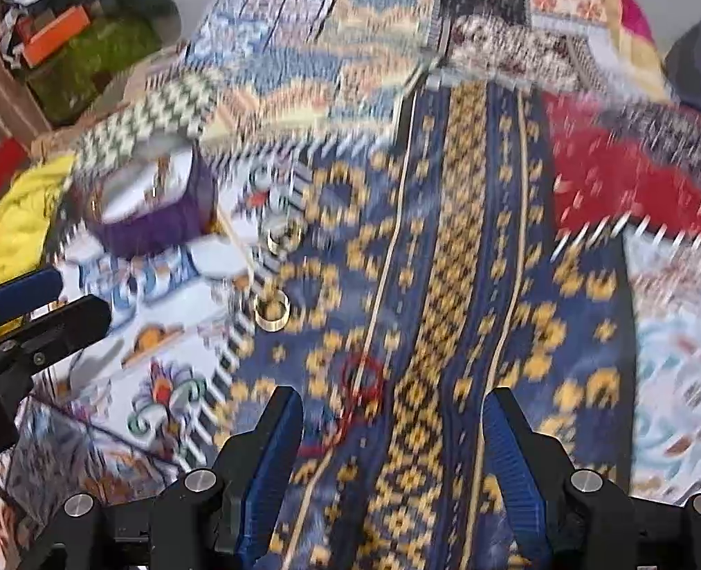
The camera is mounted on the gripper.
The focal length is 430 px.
How far away does the spot at column 623, row 130 sit from the point where this was shot?
The camera is separated from the spot at column 623, row 130 by 19.9 centimetres.
camera-to-spot at column 677, row 85 minus camera-to-spot at column 650, row 91?
Relative to the camera, the spot at column 677, row 85 is deeper than the spot at column 650, row 91 by 53.0 centimetres.
What's the distance from my viewpoint to the spot at column 147, row 298?
The camera's distance to the spot at column 147, row 298 comes out to 23.9 centimetres.
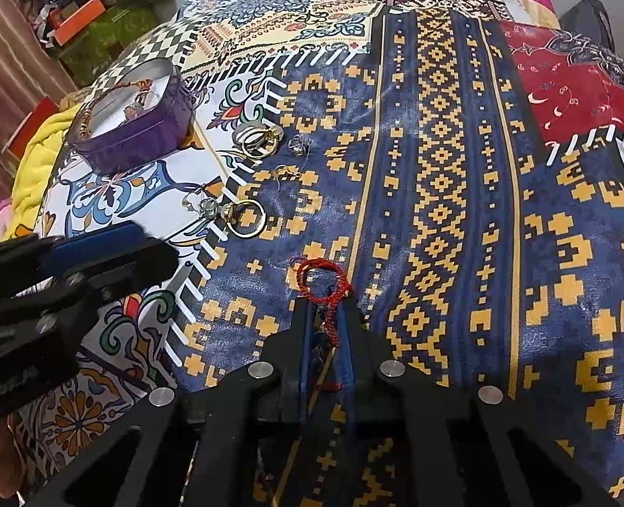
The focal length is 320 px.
How far away does the spot at column 287, row 227 sit from the point where this was shot?
The camera is separated from the spot at column 287, row 227 by 14.3 centimetres.
camera-to-spot at column 136, row 20 minus camera-to-spot at column 419, row 322?
Relative to the camera, the spot at column 136, row 20 is deeper than the spot at column 419, row 322 by 103.5 centimetres.
What's the distance from my viewpoint to the spot at column 501, row 308?
The camera's distance to the spot at column 501, row 308 comes out to 8.0 centimetres.
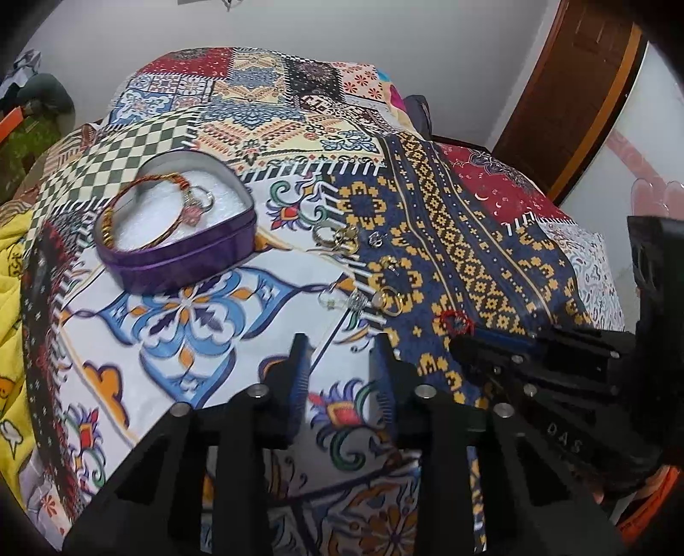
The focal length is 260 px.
How far away does the spot at column 238, row 64 sit from the point where this was shot?
The camera is separated from the spot at column 238, row 64 by 46.2 centimetres.
camera-to-spot at column 345, row 238 minus camera-to-spot at column 222, row 435?
Relative to the camera, the spot at column 345, row 238 is deeper than the spot at column 222, row 435 by 12.8 centimetres.
What's the distance from my viewpoint to the spot at column 169, row 267?
The camera's distance to the spot at column 169, row 267 comes out to 11.3 centimetres.
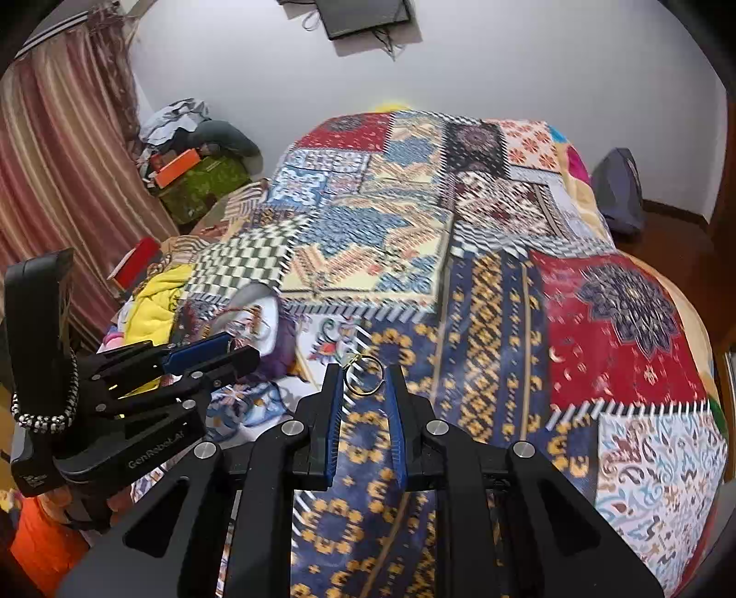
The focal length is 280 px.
How far away does the spot at column 161, row 164 sit from the point where this was shot?
The camera is separated from the spot at column 161, row 164 by 122.0 centimetres.
camera-to-spot at column 185, row 245 minus camera-to-spot at column 372, row 498?
Relative to the camera, the spot at column 185, row 245 is deeper than the spot at column 372, row 498 by 72.7 centimetres.
What's the distance from my viewpoint to the spot at column 532, row 180?
The camera's distance to the spot at column 532, row 180 comes out to 47.3 centimetres.
